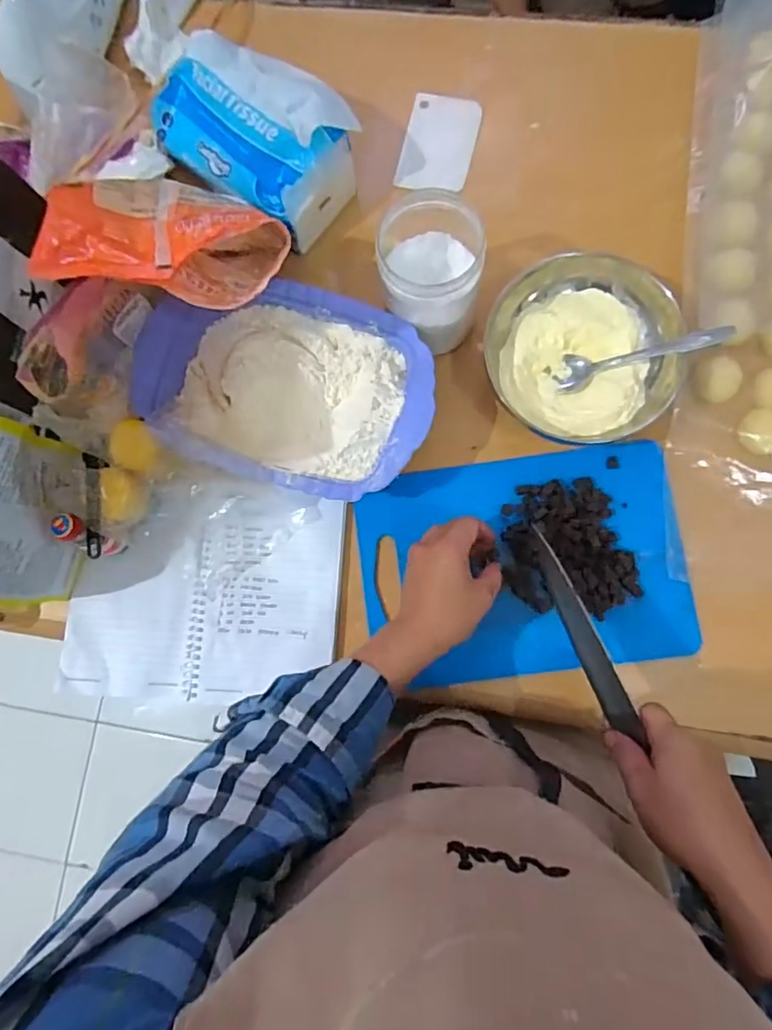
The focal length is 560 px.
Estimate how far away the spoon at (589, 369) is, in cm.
50.6
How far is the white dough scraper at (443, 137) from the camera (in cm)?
59.8
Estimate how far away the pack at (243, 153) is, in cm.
55.1
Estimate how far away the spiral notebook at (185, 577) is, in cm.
53.1
